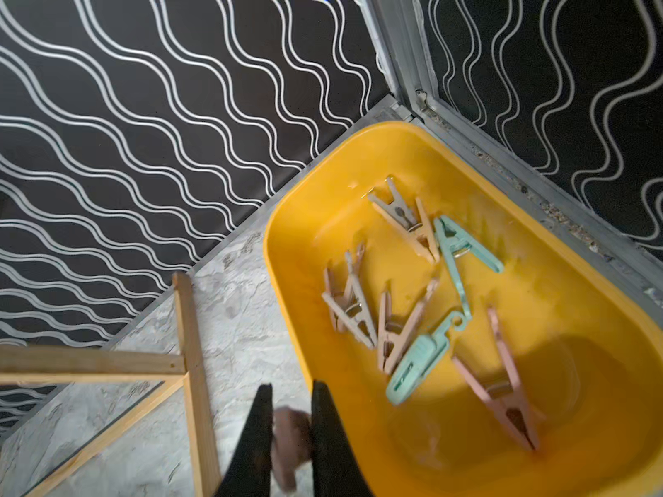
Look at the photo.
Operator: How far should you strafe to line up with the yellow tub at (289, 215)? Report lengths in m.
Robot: 0.01 metres left to line up with the yellow tub at (289, 215).
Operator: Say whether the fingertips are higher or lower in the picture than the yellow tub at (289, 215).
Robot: The fingertips are lower in the picture.
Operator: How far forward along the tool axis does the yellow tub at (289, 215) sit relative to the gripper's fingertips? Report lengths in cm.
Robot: Something like 19 centimetres.
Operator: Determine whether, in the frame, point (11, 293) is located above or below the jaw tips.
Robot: Point (11, 293) appears above the jaw tips in the frame.
